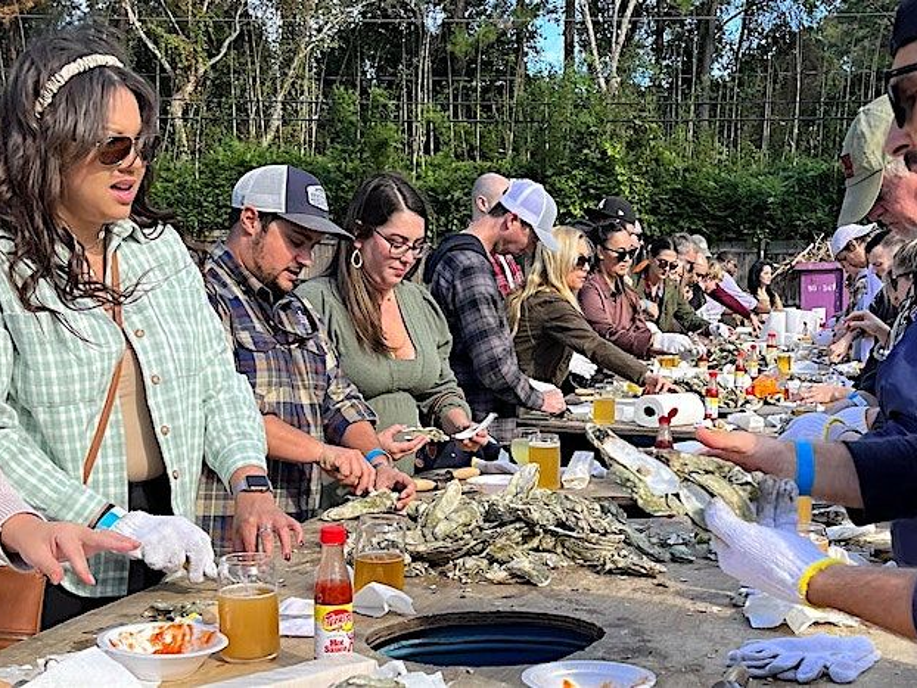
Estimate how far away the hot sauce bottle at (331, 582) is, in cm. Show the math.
Endpoints: (331, 523), (334, 654)
Actual size: about 23.4 cm
Size in the image = sqrt((334 - 331)^2 + (654 - 523)^2) = 131 px
Focal length: about 1260 px
Distance = focal length * actual size / size in the image = 1260 * 23.4 / 131 = 225.1 cm
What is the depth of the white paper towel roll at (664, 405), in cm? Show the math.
Endpoints: (633, 410), (705, 409)
Actual size: about 33.0 cm
Size in the image = sqrt((705 - 633)^2 + (410 - 409)^2) = 72 px
Distance = focal length * actual size / size in the image = 1260 * 33.0 / 72 = 577.5 cm
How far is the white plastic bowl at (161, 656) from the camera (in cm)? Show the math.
Endpoints: (96, 643), (227, 643)
Actual size: about 22.6 cm
Size in the image = 227 - 96 = 131 px
Distance = focal length * actual size / size in the image = 1260 * 22.6 / 131 = 217.4 cm
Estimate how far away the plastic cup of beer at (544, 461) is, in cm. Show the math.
Endpoints: (544, 435), (544, 489)
Actual size: about 18.0 cm
Size in the image = 489 - 435 = 54 px
Distance = focal length * actual size / size in the image = 1260 * 18.0 / 54 = 420.0 cm
